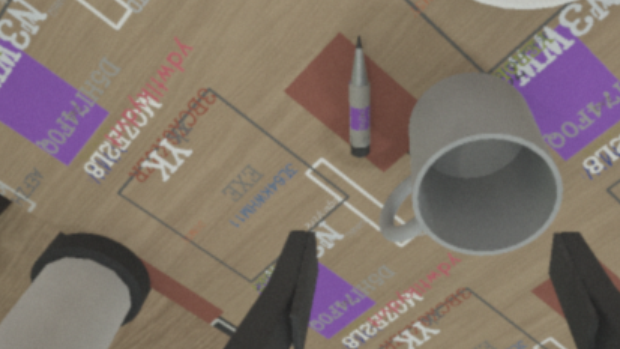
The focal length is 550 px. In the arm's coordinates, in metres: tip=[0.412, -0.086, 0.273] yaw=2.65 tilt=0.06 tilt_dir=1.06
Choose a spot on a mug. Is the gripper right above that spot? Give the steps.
Mug: at (478, 175)
Where the gripper would land: (412, 20)
Gap right in the image ≈ 0.048 m
Gap up in the image ≈ -0.113 m
Image right, in the arm's axes = (cos(yaw), sin(yaw)) = (cos(2.65), sin(2.65)) = (-0.882, 0.472)
Image up, in the arm's axes = (-sin(yaw), cos(yaw)) = (-0.472, -0.882)
Move = gap right × image right + gap up × image up = 0.048 × (-0.882, 0.472) + (-0.113) × (-0.472, -0.882) = (0.011, 0.122) m
Target = tip + move = (0.412, -0.086) + (0.011, 0.122) = (0.423, 0.036) m
Distance to move = √(0.011² + 0.122²) = 0.122 m
Lined up (within 0.02 m)? 0.122 ≥ 0.02, so no
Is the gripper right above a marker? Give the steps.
Marker: at (359, 106)
Where the gripper would land: (412, 20)
Gap right in the image ≈ -0.034 m
Gap up in the image ≈ -0.053 m
Image right, in the arm's axes = (cos(yaw), sin(yaw)) = (cos(2.65), sin(2.65)) = (-0.882, 0.472)
Image up, in the arm's axes = (-sin(yaw), cos(yaw)) = (-0.472, -0.882)
Move = gap right × image right + gap up × image up = -0.034 × (-0.882, 0.472) + (-0.053) × (-0.472, -0.882) = (0.055, 0.031) m
Target = tip + move = (0.412, -0.086) + (0.055, 0.031) = (0.467, -0.055) m
Distance to move = √(0.055² + 0.031²) = 0.063 m
Lined up (within 0.02 m)? 0.063 ≥ 0.02, so no
